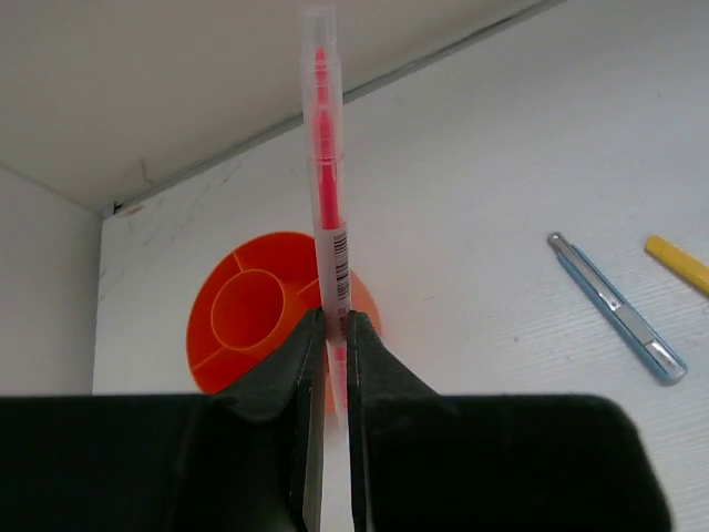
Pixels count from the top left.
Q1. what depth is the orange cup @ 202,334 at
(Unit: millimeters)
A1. 357

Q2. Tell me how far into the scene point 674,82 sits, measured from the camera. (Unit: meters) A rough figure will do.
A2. 0.39

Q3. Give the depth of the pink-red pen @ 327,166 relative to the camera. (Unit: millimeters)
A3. 112

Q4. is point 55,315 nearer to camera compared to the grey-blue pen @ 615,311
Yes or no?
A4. no

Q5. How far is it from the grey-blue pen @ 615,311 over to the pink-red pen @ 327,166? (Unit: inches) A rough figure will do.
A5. 12

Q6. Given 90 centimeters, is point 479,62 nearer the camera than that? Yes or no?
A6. yes

